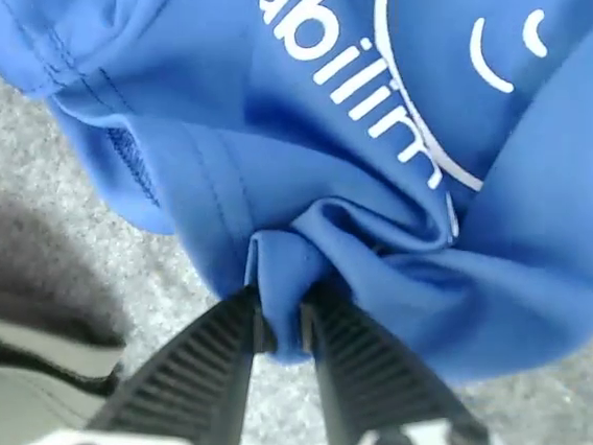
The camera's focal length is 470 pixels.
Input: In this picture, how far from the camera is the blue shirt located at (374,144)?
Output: 12.3 cm
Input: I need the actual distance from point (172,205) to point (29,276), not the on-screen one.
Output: 7.9 cm
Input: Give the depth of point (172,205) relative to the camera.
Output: 12.0 cm
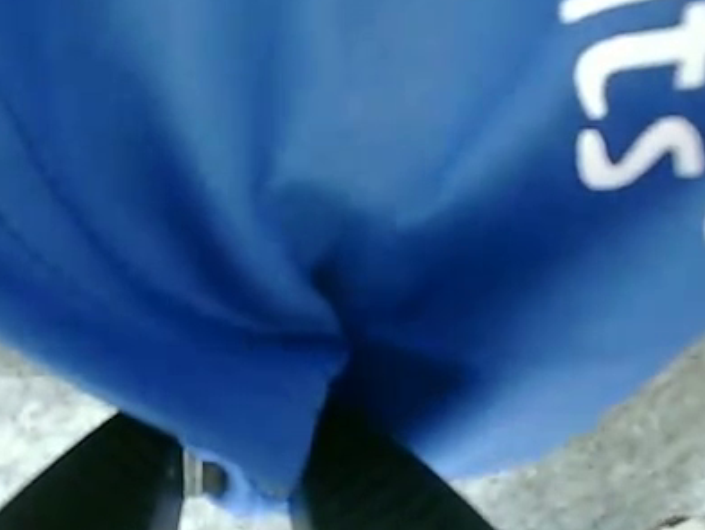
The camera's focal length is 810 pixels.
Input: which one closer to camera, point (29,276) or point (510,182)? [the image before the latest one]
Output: point (510,182)
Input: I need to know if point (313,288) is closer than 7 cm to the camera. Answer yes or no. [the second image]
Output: no
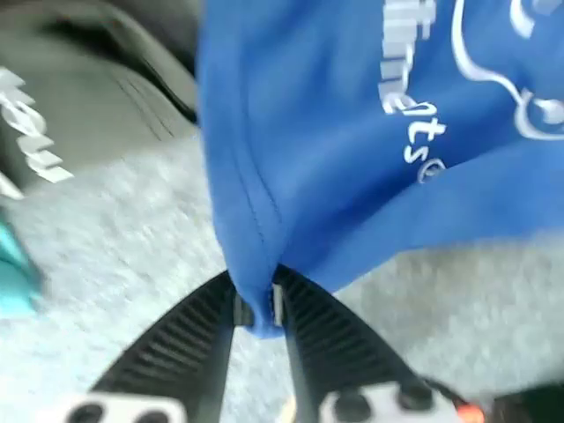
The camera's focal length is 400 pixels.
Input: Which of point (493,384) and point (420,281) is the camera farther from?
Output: point (493,384)
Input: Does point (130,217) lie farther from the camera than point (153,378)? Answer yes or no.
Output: yes
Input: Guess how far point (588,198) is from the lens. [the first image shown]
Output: 11.4 cm
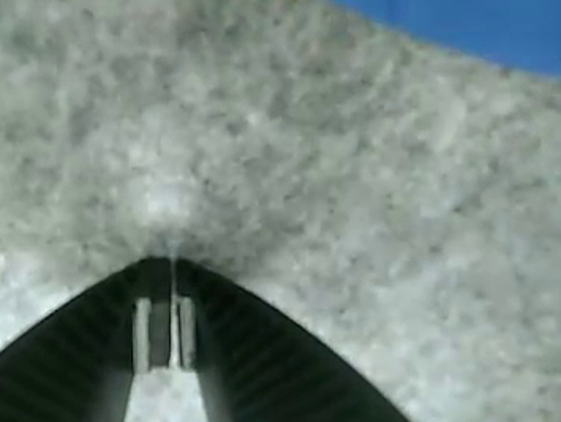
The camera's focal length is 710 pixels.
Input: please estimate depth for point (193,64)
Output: 10.1 cm
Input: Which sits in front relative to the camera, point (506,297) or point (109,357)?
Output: point (109,357)
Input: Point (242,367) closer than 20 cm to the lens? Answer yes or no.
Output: yes
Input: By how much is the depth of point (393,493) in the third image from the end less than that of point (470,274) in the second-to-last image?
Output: 11.9 cm
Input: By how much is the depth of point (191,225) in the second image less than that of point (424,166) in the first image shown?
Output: 2.5 cm
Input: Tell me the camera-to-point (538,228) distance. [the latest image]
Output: 12.9 cm
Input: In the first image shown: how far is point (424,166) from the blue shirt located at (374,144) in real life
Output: 1.4 cm
